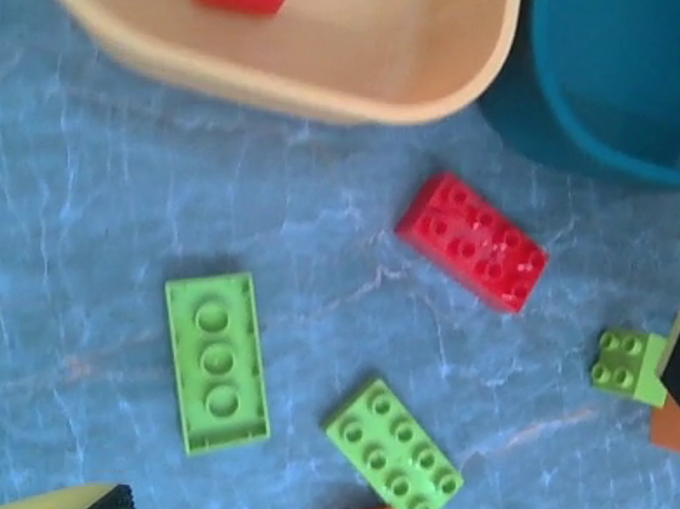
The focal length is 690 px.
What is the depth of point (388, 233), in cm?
29.8
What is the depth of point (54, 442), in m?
0.243
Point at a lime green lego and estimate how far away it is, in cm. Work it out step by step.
Position in the image: (374, 429)
Edges: (367, 479), (423, 433)
Apparent size = sqrt((423 - 367)**2 + (479 - 433)**2) = 72 px
True size ~ 3.0 cm
Depth = focal length * true size / apparent size = 690 * 3.0 / 72 = 28.8 cm
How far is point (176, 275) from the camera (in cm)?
26.1
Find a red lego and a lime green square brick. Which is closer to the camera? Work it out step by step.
Red lego: at (447, 224), depth ~ 28.7 cm
Lime green square brick: at (625, 367), depth ~ 32.1 cm
Compare the depths: 28.7 < 32.1
Closer: red lego
